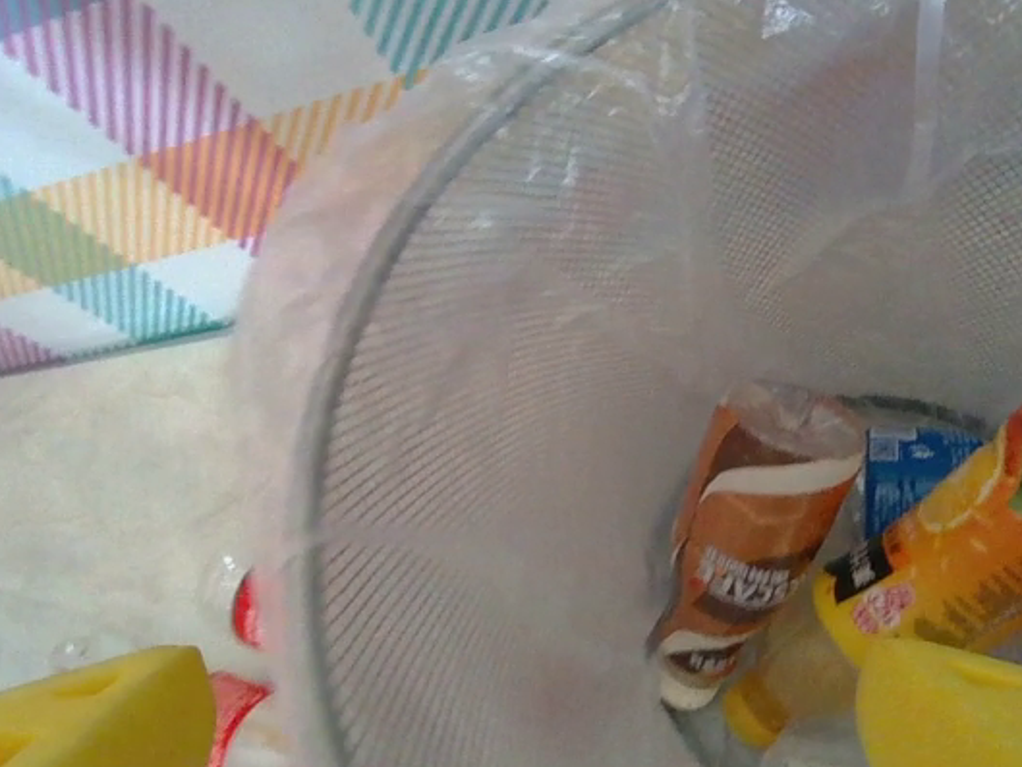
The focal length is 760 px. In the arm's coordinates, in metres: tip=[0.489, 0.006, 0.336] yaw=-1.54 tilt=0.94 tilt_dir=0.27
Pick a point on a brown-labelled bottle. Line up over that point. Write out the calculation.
Brown-labelled bottle: pixel (740, 541)
Going straight down, the gripper lands at: (732, 732)
Error right in the picture ≈ 0.019 m
Error up in the picture ≈ 0.065 m
Picture right, in the arm's axes = (cos(yaw), sin(yaw)) = (cos(-1.54), sin(-1.54)) = (0.031, -1.000)
Picture up, in the arm's axes = (-sin(yaw), cos(yaw)) = (1.000, 0.031)
Move = error right × picture right + error up × picture up = 0.019 × (0.031, -1.000) + 0.065 × (1.000, 0.031) = (0.066, -0.017) m
Target = tip + move = (0.489, 0.006) + (0.066, -0.017) = (0.555, -0.011) m
Distance to move = √(0.066² + (-0.017)²) = 0.068 m
Lined up before the move (within 0.02 m)? 0.068 ≥ 0.02, so no
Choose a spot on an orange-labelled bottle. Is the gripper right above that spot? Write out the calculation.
Orange-labelled bottle: pixel (1011, 511)
Going straight down, the gripper lands at: (732, 732)
Error right in the picture ≈ 0.110 m
Error up in the picture ≈ 0.066 m
Picture right, in the arm's axes = (cos(yaw), sin(yaw)) = (cos(-1.54), sin(-1.54)) = (0.031, -1.000)
Picture up, in the arm's axes = (-sin(yaw), cos(yaw)) = (1.000, 0.031)
Move = error right × picture right + error up × picture up = 0.110 × (0.031, -1.000) + 0.066 × (1.000, 0.031) = (0.069, -0.108) m
Target = tip + move = (0.489, 0.006) + (0.069, -0.108) = (0.558, -0.102) m
Distance to move = √(0.069² + (-0.108)²) = 0.128 m
Lined up (within 0.02 m)? 0.128 ≥ 0.02, so no
